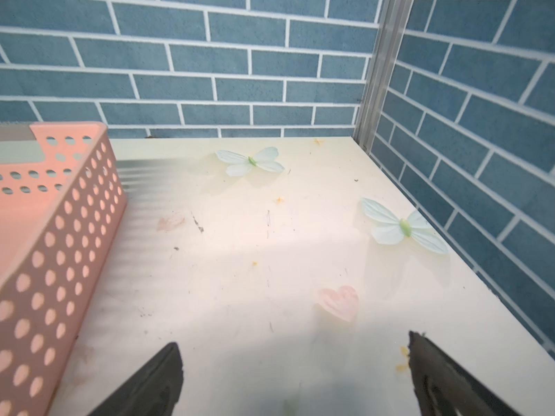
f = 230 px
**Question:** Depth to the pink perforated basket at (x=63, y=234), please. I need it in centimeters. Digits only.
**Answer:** 16.8

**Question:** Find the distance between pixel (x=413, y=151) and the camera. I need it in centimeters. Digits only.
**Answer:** 38.9

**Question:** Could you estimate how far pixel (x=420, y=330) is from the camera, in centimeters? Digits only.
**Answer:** 19.0

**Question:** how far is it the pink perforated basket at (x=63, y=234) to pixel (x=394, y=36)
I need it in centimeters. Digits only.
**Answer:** 50.0

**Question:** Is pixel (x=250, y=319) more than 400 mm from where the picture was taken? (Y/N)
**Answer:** N

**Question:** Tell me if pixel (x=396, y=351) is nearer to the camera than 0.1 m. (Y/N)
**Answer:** N

